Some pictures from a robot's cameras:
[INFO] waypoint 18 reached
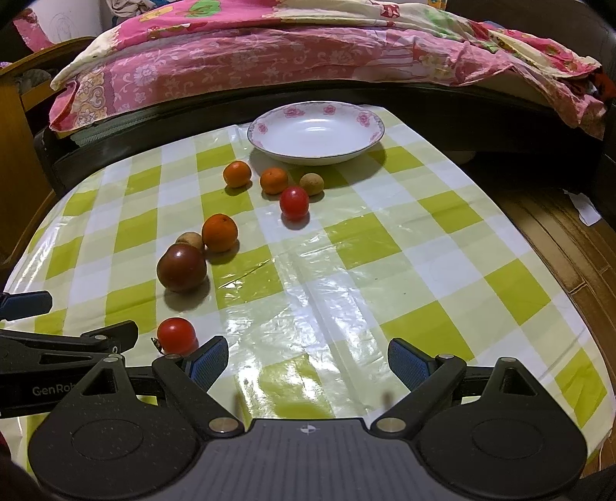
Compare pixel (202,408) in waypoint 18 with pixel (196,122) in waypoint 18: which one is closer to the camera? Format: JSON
{"result": "pixel (202,408) in waypoint 18"}
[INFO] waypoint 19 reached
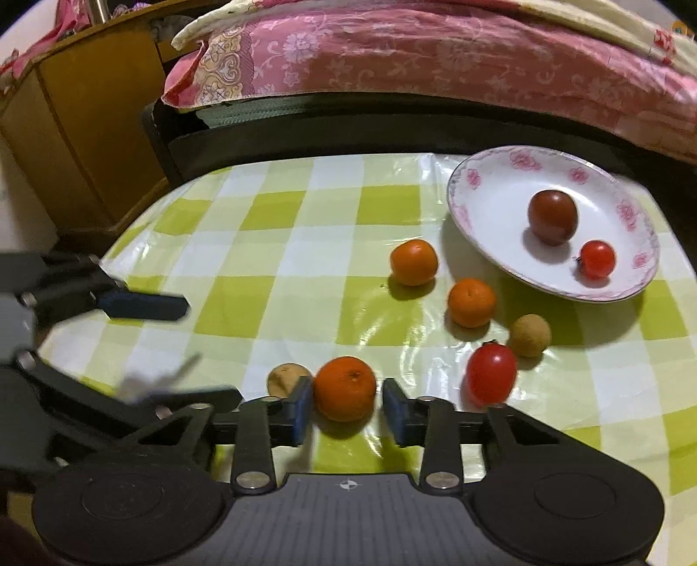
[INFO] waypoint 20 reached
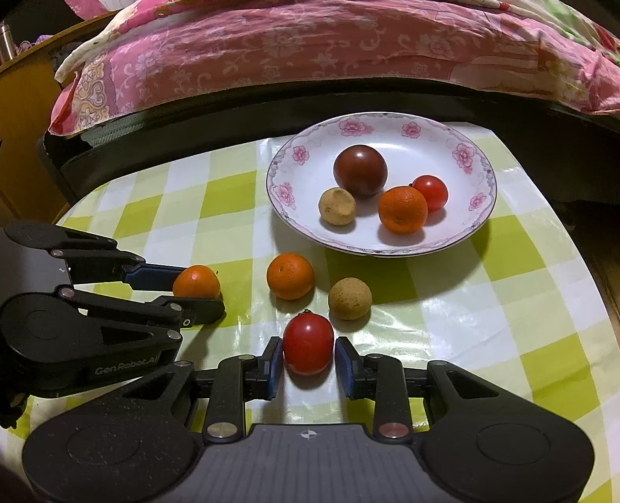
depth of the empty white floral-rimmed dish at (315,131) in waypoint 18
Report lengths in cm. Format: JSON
{"result_cm": 38.6}
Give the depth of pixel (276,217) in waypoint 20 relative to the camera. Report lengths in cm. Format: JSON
{"result_cm": 24.4}
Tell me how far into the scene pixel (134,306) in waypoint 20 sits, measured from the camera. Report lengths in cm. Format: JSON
{"result_cm": 12.0}
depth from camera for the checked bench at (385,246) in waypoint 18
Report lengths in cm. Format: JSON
{"result_cm": 25.2}
